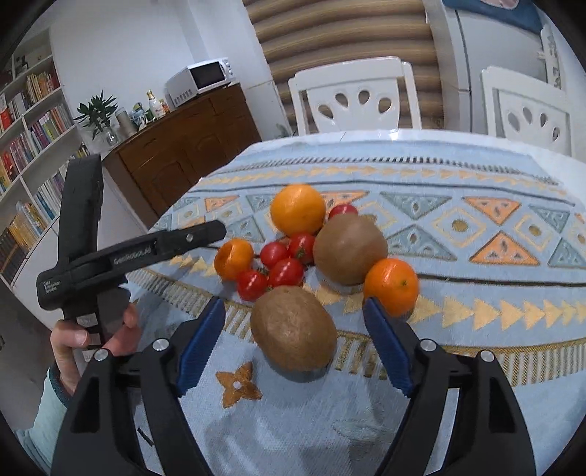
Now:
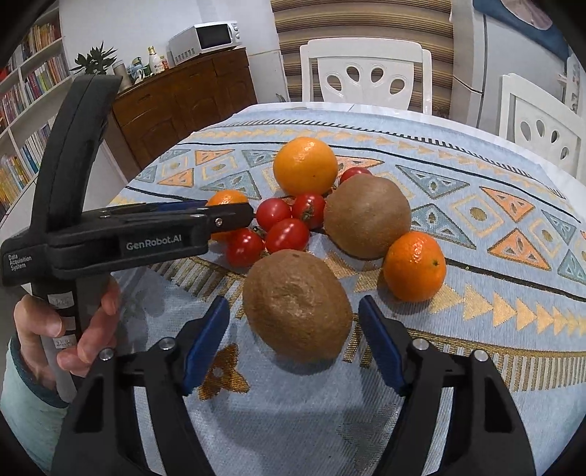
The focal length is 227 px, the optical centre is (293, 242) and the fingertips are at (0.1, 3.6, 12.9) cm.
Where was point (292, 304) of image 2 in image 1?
[283, 327]
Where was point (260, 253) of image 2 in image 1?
[265, 288]
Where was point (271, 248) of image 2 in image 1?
[274, 283]
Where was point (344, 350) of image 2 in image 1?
[336, 360]
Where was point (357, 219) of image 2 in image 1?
[336, 255]
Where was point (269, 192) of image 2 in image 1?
[271, 234]
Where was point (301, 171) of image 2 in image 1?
[293, 215]
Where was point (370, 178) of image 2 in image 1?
[347, 217]
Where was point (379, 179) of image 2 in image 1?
[355, 216]
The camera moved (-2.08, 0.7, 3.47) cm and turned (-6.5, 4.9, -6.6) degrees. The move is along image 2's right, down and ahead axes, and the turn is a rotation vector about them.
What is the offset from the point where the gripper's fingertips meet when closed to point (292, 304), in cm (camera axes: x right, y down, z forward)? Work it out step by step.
Match in image 1: (283, 327)
Lens distortion: small
With the camera's turn undone = (283, 327) rotated by (6.5, -4.9, 6.6) degrees = (256, 297)
Disparity in x = 256 - 292 = -36 px
Pixels from centre = 256 - 293 = -37 px
Depth = (focal length * move right - pixels from centre * move ahead) / disparity = (227 * (-2.08) - (-37) * 3.47) / (-36) = (-472.16 - (-128.39)) / (-36) = -343.77 / (-36) = 9.5 cm
Right of the camera = (x - centre x) * depth / focal length = (292 - 293) * 9.5 / 227 = 0.0 cm
Down from the camera = (y - centre y) * depth / focal length = (304 - 242) * 9.5 / 227 = 2.6 cm
From the fingertips = (right, down, depth) - fingertips = (0.0, 2.6, 9.5) - (0.1, 3.6, 12.9) = (-0.1, -1.0, -3.4) cm
If I closed now, would that point be between the fingertips? maybe
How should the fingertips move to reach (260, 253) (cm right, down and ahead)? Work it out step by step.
Match in image 1: (265, 288)
Lens distortion: small
With the camera's turn undone = (265, 288) rotated by (6.5, -4.9, 6.6) degrees = (242, 258)
Disparity in x = 242 - 260 = -18 px
Pixels from centre = 242 - 293 = -51 px
Depth = (focal length * move right - pixels from centre * move ahead) / disparity = (227 * (-2.08) - (-51) * 3.47) / (-18) = (-472.16 - (-176.97)) / (-18) = -295.19 / (-18) = 16.4 cm
Right of the camera = (x - centre x) * depth / focal length = (260 - 293) * 16.4 / 227 = -2.4 cm
Down from the camera = (y - centre y) * depth / focal length = (253 - 242) * 16.4 / 227 = 0.8 cm
From the fingertips = (right, down, depth) - fingertips = (-2.4, 0.8, 16.4) - (0.1, 3.6, 12.9) = (-2.5, -2.8, 3.5) cm
If I closed now, would that point be between the fingertips? no
